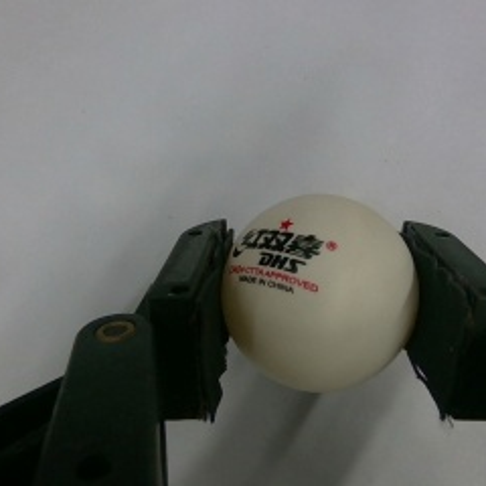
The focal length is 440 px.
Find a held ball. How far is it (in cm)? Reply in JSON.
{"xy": [320, 292], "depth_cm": 6.7}
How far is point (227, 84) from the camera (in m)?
0.159
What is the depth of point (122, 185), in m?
0.149
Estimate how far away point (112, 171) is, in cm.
15.0
